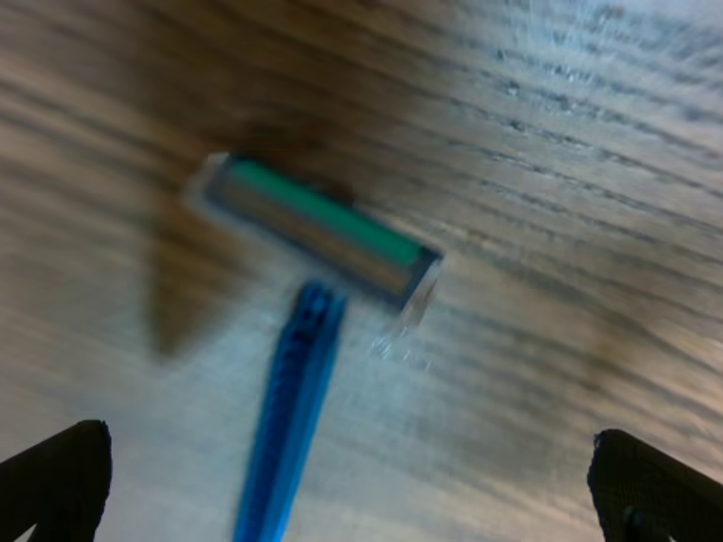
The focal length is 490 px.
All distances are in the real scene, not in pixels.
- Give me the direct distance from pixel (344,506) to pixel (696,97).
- Approximately 12.2 centimeters.
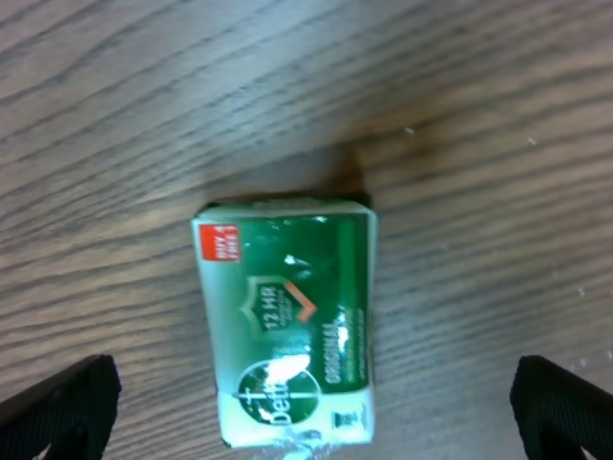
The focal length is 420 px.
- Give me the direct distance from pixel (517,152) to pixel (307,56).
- Approximately 7.6 centimeters.
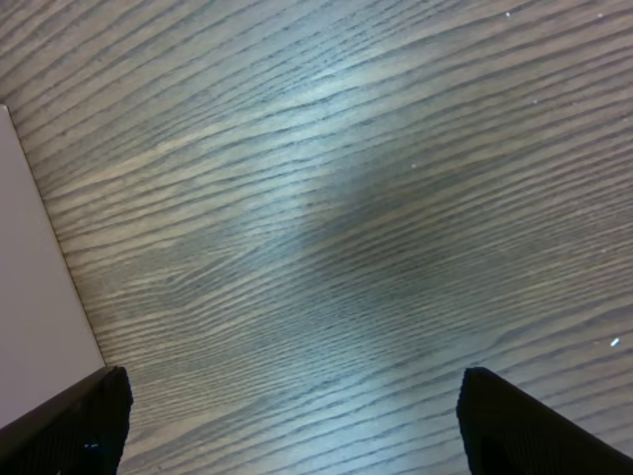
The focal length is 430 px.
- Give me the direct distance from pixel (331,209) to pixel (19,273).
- Approximately 17.1 centimeters.
